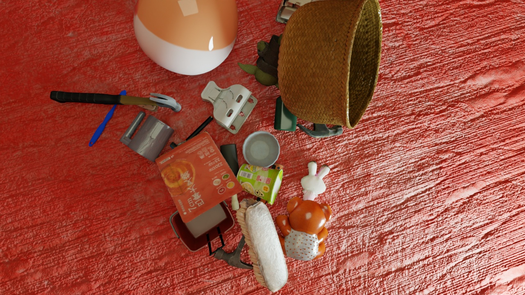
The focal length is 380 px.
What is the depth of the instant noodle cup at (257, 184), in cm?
101.9
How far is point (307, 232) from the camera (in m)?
1.012
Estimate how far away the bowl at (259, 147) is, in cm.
107.4
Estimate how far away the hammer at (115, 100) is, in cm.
98.6
